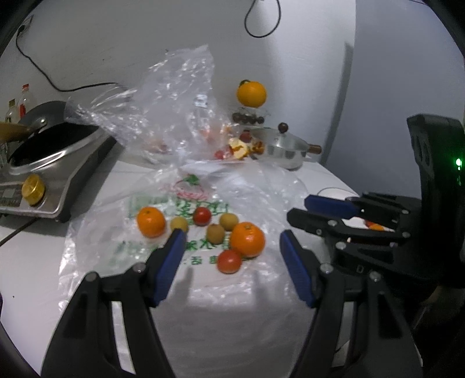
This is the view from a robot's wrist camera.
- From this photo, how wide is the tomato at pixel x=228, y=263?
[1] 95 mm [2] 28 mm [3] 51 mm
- 2
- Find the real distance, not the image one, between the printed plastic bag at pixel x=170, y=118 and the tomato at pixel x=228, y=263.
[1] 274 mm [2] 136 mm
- 1
